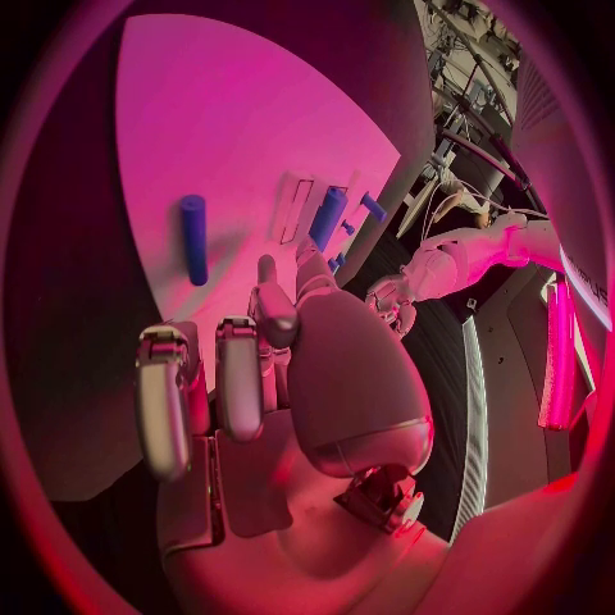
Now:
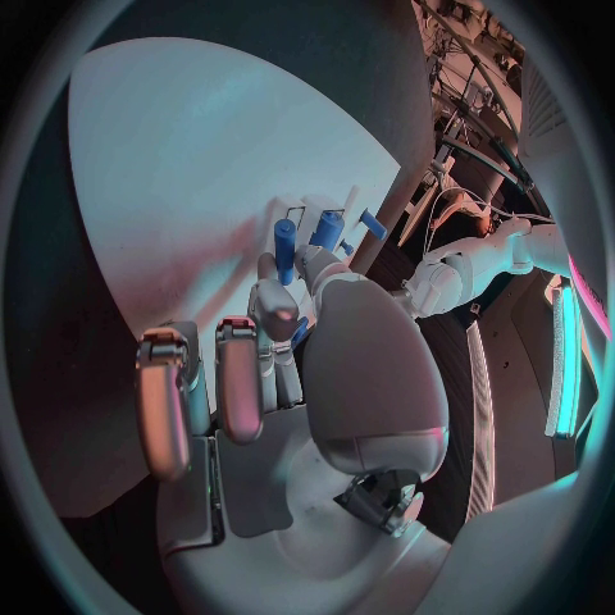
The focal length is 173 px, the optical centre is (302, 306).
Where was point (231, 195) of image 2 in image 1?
[251, 163]
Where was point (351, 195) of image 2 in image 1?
[353, 177]
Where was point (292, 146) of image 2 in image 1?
[305, 127]
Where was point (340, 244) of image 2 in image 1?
[341, 224]
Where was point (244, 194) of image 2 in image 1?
[262, 164]
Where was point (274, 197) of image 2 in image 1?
[286, 172]
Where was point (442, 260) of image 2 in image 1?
[439, 247]
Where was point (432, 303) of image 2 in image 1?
[427, 286]
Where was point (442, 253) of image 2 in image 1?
[439, 240]
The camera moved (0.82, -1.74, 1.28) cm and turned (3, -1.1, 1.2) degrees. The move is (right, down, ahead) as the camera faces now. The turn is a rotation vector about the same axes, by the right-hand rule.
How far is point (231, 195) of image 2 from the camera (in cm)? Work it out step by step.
Match in image 1: (251, 163)
Lens distortion: too large to triangulate
Estimated depth: about 8.6 cm
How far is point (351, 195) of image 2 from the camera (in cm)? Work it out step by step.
Match in image 1: (353, 177)
Lens distortion: too large to triangulate
Estimated depth: about 18.3 cm
